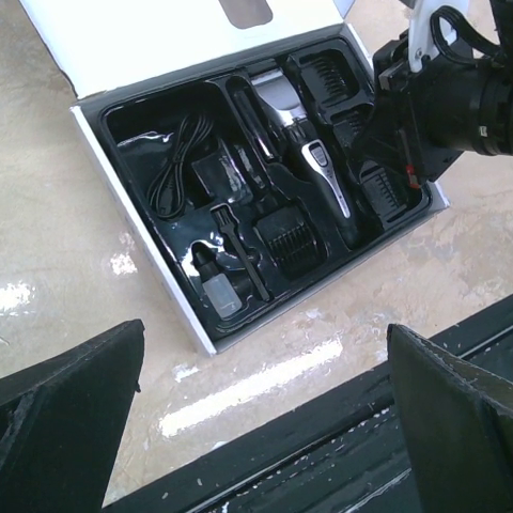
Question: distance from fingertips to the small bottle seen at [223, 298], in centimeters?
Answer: 17.5

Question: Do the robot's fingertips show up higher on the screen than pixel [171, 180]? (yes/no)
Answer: no

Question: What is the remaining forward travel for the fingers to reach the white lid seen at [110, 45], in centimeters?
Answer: 24.1

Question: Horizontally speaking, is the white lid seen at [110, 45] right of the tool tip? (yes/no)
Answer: no

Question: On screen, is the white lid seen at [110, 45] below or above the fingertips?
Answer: above

